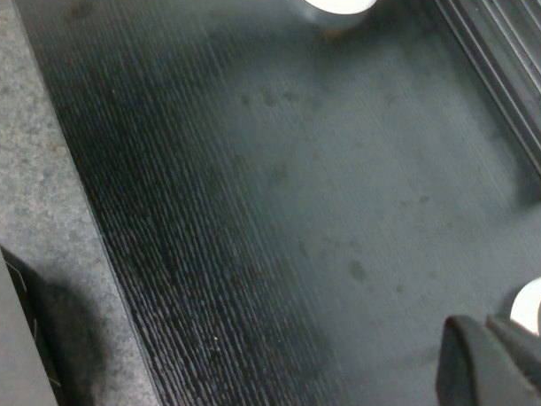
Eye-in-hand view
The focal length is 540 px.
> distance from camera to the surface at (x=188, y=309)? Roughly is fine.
13 inches
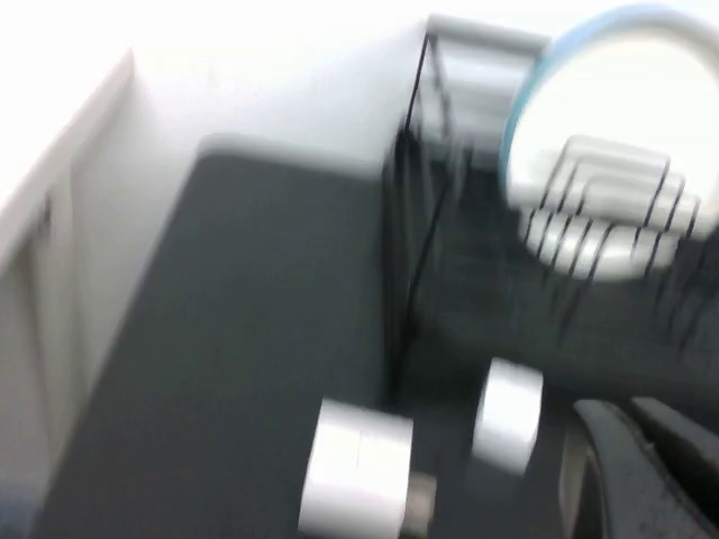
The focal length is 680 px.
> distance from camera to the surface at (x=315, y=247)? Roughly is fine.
23 inches
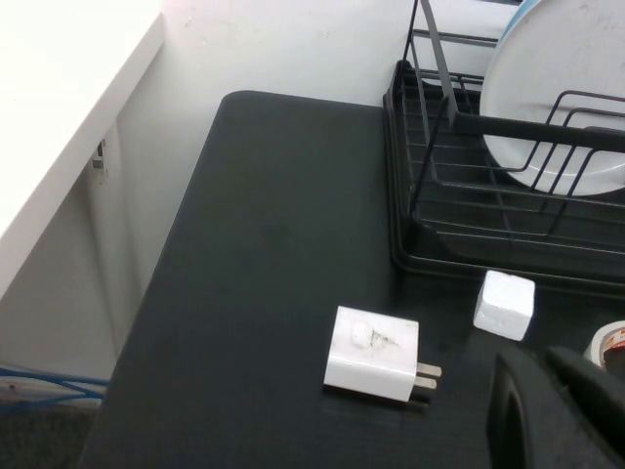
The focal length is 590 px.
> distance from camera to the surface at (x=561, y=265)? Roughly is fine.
19 inches
